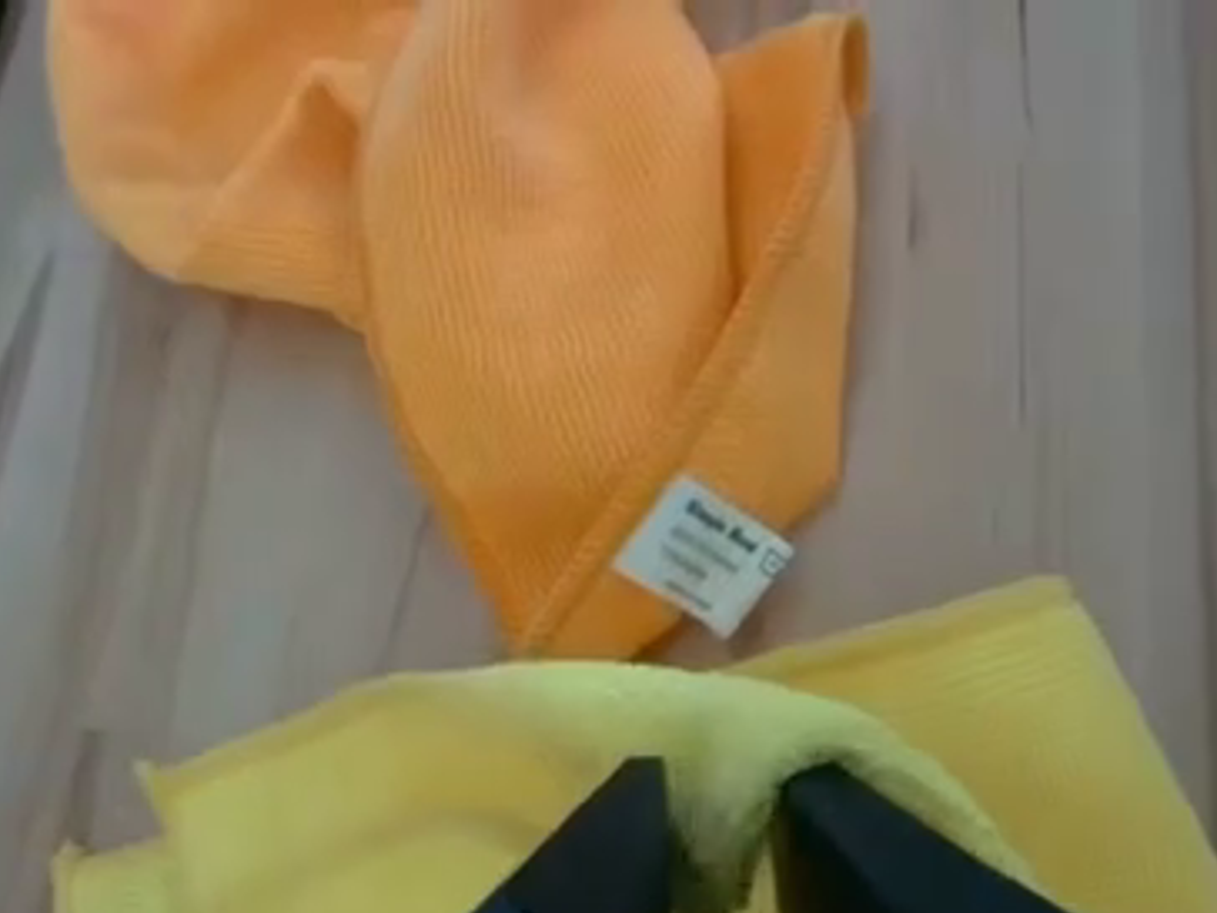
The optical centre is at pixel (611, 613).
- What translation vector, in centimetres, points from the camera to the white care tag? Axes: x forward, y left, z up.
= [19.1, -1.6, 1.0]
